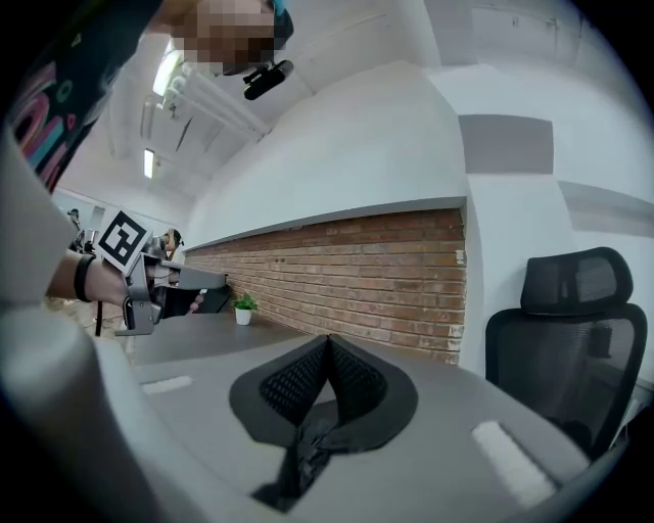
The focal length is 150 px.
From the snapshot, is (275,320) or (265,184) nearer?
(275,320)

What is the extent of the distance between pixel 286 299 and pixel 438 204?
3.212 ft

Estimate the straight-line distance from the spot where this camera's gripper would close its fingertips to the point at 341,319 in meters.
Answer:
0.695

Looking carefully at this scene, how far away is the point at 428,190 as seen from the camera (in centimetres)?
52.1

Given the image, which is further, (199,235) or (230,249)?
(199,235)

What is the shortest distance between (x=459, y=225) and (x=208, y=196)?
11.521 ft

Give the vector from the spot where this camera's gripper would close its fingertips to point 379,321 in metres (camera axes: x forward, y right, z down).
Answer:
(0.547, 0.235, 0.235)

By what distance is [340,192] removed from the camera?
29.24 inches

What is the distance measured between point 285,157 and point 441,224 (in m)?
1.222

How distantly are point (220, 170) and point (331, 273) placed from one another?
10.677 feet

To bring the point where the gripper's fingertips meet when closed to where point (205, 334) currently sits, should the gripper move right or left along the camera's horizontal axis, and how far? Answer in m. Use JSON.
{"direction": "left", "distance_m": 0.565}

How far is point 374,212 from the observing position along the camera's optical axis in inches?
27.31

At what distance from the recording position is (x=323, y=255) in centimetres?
88.4

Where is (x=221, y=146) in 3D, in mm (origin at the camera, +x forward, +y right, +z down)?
(1948, -1836, -1894)

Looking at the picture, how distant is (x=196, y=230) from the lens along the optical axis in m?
2.349

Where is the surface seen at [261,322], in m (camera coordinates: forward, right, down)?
(0.916, -0.448, 0.421)

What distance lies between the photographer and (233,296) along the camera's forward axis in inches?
52.59

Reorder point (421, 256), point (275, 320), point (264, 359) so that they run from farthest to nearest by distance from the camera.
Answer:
point (275, 320)
point (421, 256)
point (264, 359)

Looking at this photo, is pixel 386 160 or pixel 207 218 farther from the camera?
pixel 207 218

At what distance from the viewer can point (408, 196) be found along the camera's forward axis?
563 mm

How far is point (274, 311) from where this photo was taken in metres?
1.004

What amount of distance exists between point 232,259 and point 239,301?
33.70 inches

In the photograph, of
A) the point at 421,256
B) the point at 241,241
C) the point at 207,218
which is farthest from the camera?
the point at 207,218

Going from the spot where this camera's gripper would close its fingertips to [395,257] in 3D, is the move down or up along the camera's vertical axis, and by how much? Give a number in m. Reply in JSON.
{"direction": "up", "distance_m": 0.054}

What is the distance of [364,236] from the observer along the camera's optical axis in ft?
2.542

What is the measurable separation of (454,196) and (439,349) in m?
0.610

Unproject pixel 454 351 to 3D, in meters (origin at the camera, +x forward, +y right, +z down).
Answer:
(0.463, 0.504, 0.380)
